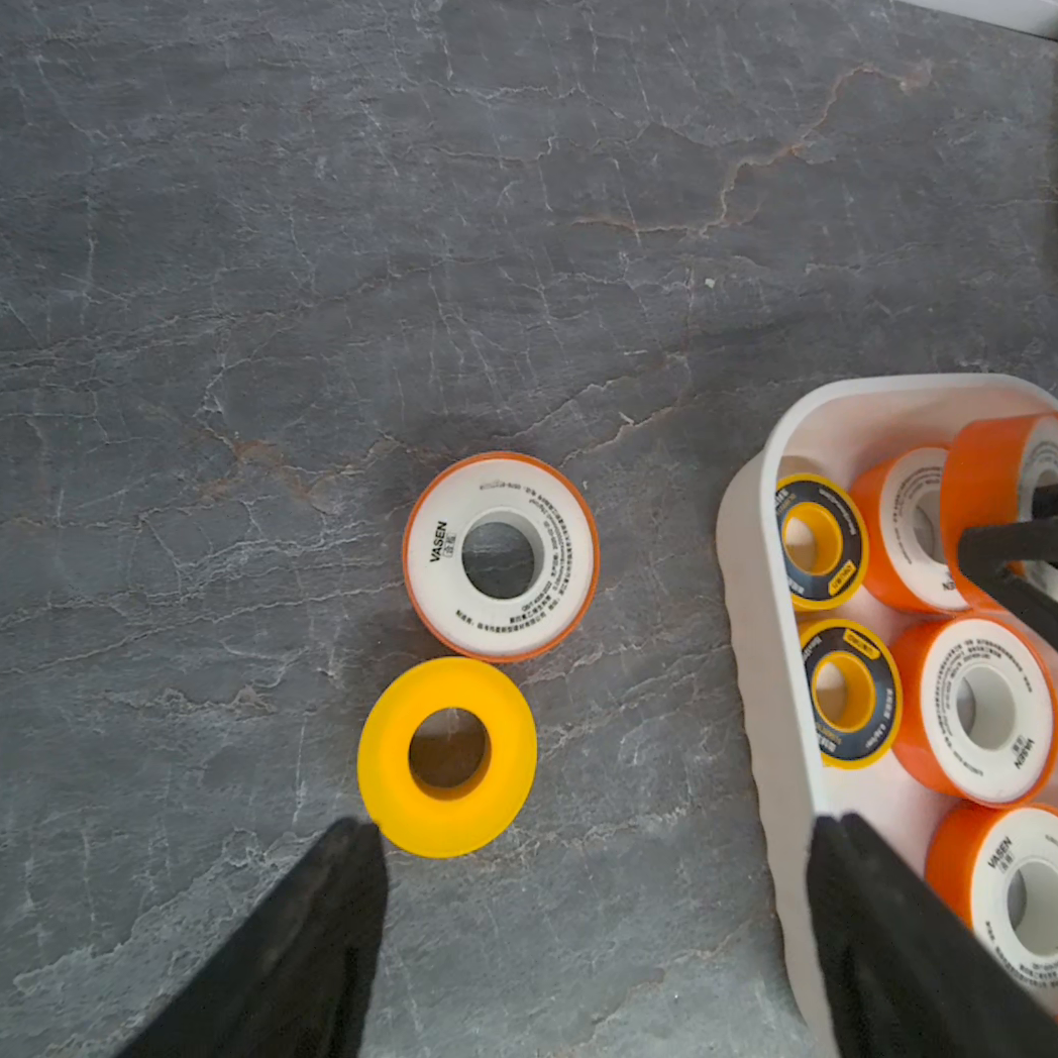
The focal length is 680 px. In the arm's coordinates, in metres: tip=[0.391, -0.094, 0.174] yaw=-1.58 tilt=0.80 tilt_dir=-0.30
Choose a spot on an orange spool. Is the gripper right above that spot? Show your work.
Orange spool: at (1015, 456)
Where the gripper would land: (466, 743)
Offset right in the picture: about 0.182 m
Offset up in the picture: about 0.091 m
Picture right, in the arm's axes = (cos(yaw), sin(yaw)) = (cos(-1.58), sin(-1.58)) = (-0.009, -1.000)
Picture up, in the arm's axes = (-sin(yaw), cos(yaw)) = (1.000, -0.009)
Move = offset right * picture right + offset up * picture up = 0.182 * (-0.009, -1.000) + 0.091 * (1.000, -0.009) = (0.089, -0.183) m
New position = tip + move = (0.391, -0.094) + (0.089, -0.183) = (0.480, -0.277) m
Distance to move = sqrt(0.089^2 + (-0.183)^2) = 0.203 m
Lined up (within 0.02 m)? 0.203 >= 0.02, so no
